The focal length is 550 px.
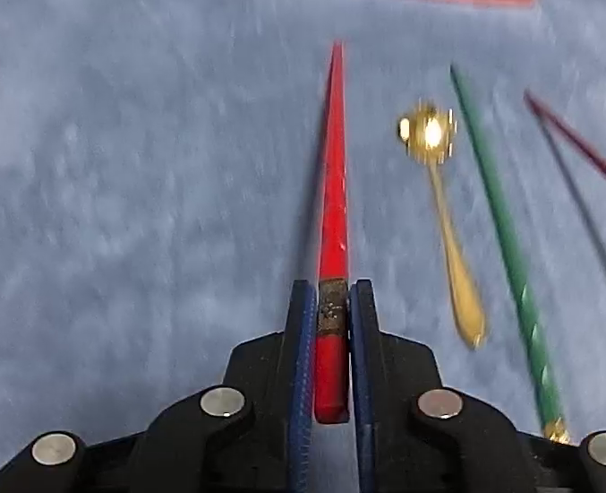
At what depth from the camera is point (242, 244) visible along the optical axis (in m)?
0.226

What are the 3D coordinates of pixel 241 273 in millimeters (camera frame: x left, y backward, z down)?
(25, -219, 11)

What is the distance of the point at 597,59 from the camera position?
1.059 ft

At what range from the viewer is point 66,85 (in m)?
0.257

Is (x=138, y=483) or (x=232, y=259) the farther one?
(x=232, y=259)

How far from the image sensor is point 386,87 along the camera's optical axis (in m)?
0.282

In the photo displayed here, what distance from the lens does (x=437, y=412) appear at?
7.6 centimetres

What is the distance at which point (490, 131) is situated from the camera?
27.4cm

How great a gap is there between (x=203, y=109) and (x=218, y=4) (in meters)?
0.086

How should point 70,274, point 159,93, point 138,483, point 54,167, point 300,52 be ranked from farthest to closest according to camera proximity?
point 300,52
point 159,93
point 54,167
point 70,274
point 138,483

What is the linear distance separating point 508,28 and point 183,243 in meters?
0.255

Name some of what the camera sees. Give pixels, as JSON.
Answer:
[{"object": "long bright red chopstick", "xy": [333, 180]}]

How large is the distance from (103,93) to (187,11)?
3.11 inches

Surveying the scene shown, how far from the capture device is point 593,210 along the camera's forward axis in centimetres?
25.5

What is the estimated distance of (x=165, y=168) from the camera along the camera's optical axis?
240mm

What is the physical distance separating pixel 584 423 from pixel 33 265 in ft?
0.767

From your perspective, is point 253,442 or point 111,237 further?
point 111,237

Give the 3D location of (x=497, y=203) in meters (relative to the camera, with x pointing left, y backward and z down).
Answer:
(-0.092, -0.248, -0.018)
